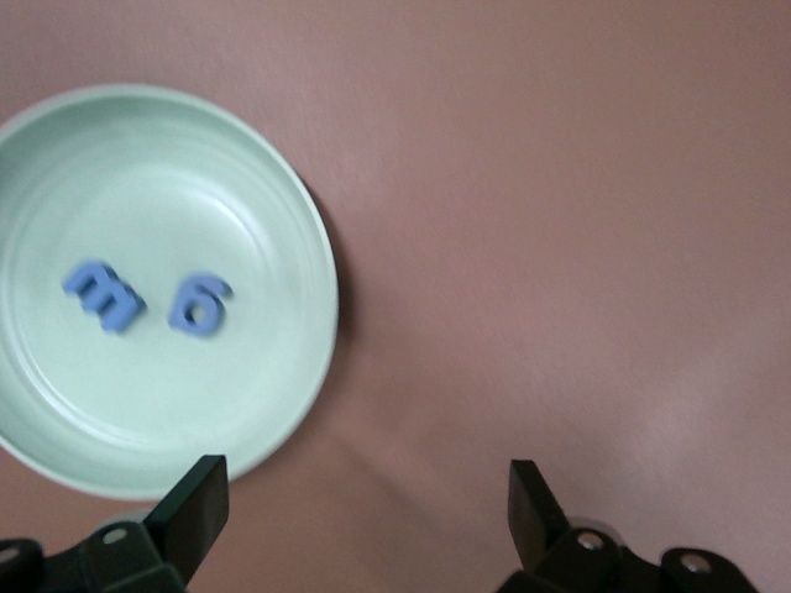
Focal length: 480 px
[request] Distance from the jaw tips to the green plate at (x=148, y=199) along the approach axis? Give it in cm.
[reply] Roughly 9.6 cm.
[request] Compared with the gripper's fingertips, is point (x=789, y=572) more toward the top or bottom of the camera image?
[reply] Point (x=789, y=572) is closer to the bottom edge than the gripper's fingertips.
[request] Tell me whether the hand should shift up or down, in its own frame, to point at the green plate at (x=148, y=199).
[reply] It's up.
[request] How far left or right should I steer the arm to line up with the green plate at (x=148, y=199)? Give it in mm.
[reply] Should be 122 mm left.
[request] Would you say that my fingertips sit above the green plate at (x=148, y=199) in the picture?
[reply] No.
